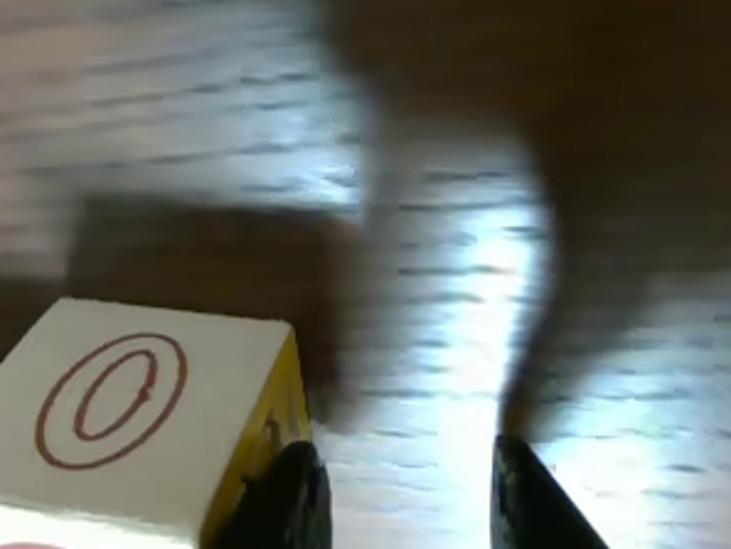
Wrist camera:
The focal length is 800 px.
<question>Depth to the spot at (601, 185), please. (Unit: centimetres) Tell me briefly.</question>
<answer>That's 7.4 centimetres.</answer>
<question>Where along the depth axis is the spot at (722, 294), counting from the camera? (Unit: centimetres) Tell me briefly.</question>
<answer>Its depth is about 7.8 centimetres.</answer>
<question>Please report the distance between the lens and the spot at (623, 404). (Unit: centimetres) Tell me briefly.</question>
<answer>Its depth is about 9.0 centimetres.</answer>
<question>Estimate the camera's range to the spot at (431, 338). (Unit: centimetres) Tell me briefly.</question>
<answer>Looks like 9.0 centimetres.</answer>
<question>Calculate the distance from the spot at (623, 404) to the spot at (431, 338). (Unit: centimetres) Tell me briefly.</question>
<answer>Roughly 2.3 centimetres.</answer>
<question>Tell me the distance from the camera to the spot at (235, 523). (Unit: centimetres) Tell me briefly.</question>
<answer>About 7.6 centimetres.</answer>
